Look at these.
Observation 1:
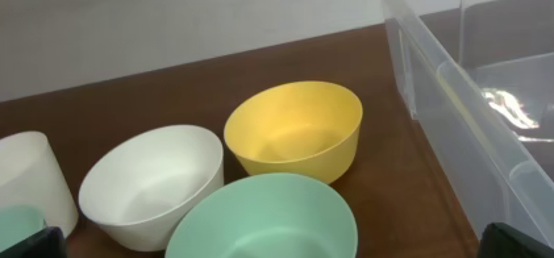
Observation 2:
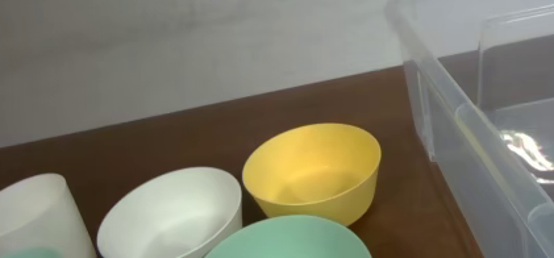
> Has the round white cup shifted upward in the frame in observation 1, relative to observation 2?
Yes
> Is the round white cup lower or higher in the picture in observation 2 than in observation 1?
Lower
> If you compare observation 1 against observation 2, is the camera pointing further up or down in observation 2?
Up
